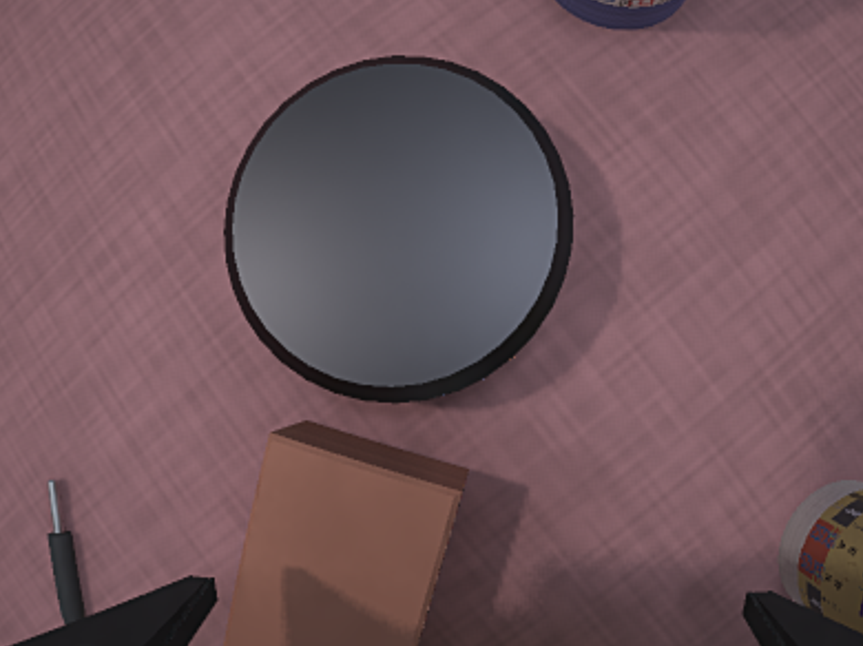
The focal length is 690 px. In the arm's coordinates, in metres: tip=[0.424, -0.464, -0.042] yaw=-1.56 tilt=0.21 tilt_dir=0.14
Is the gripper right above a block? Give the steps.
Block: pixel (341, 556)
Where the gripper would land: (487, 534)
Gap right in the image ≈ -0.033 m
Gap up in the image ≈ 0.001 m
Image right, in the arm's axes = (cos(yaw), sin(yaw)) = (cos(-1.56), sin(-1.56)) = (0.011, -1.000)
Image up, in the arm's axes = (-sin(yaw), cos(yaw)) = (1.000, 0.011)
Move = gap right · image right + gap up · image up = -0.033 · (0.011, -1.000) + 0.001 · (1.000, 0.011) = (0.001, 0.033) m
New position = tip + move = (0.424, -0.464) + (0.001, 0.033) = (0.425, -0.431) m
Distance to move = √(0.001² + 0.033²) = 0.033 m
Lined up (within 0.02 m)? 0.033 ≥ 0.02, so no
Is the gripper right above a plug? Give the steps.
Plug: pixel (63, 560)
Where the gripper would land: (487, 534)
Gap right in the image ≈ -0.134 m
Gap up in the image ≈ -0.021 m
Image right, in the arm's axes = (cos(yaw), sin(yaw)) = (cos(-1.56), sin(-1.56)) = (0.011, -1.000)
Image up, in the arm's axes = (-sin(yaw), cos(yaw)) = (1.000, 0.011)
Move = gap right · image right + gap up · image up = -0.134 · (0.011, -1.000) + (-0.021) · (1.000, 0.011) = (-0.022, 0.134) m
New position = tip + move = (0.424, -0.464) + (-0.022, 0.134) = (0.402, -0.330) m
Distance to move = √((-0.022)² + 0.134²) = 0.136 m
Lined up (within 0.02 m)? 0.136 ≥ 0.02, so no
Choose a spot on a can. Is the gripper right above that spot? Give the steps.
Can: pixel (399, 228)
Where the gripper would land: (487, 534)
Gap right in the image ≈ -0.021 m
Gap up in the image ≈ 0.078 m
Image right, in the arm's axes = (cos(yaw), sin(yaw)) = (cos(-1.56), sin(-1.56)) = (0.011, -1.000)
Image up, in the arm's axes = (-sin(yaw), cos(yaw)) = (1.000, 0.011)
Move = gap right · image right + gap up · image up = -0.021 · (0.011, -1.000) + 0.078 · (1.000, 0.011) = (0.078, 0.022) m
New position = tip + move = (0.424, -0.464) + (0.078, 0.022) = (0.502, -0.442) m
Distance to move = √(0.078² + 0.022²) = 0.081 m
Lined up (within 0.02 m)? 0.081 ≥ 0.02, so no
